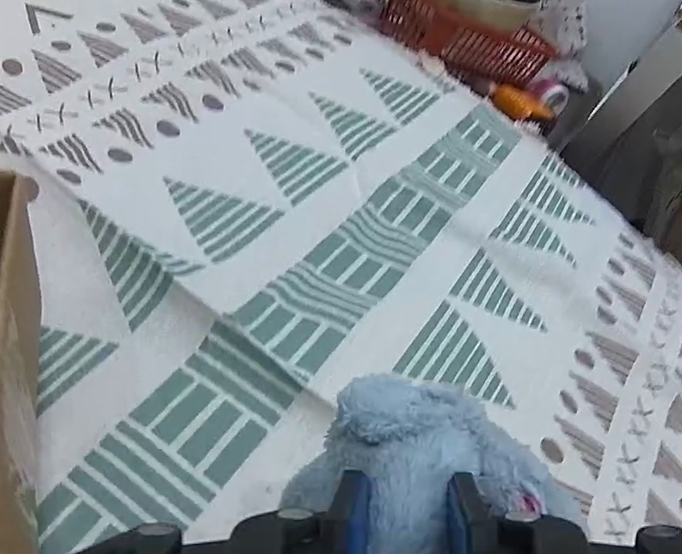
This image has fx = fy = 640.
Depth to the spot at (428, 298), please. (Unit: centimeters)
It's roughly 39.3 centimeters from the lens.

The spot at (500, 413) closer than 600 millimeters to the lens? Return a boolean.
true

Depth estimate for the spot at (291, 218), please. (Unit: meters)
It's roughly 0.409 meters from the lens.

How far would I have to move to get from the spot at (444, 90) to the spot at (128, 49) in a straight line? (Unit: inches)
Roughly 11.8 inches.

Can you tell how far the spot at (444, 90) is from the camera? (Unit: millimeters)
I'd say 601 millimeters.

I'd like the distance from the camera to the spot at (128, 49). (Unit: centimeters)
The depth is 46.1 centimeters.

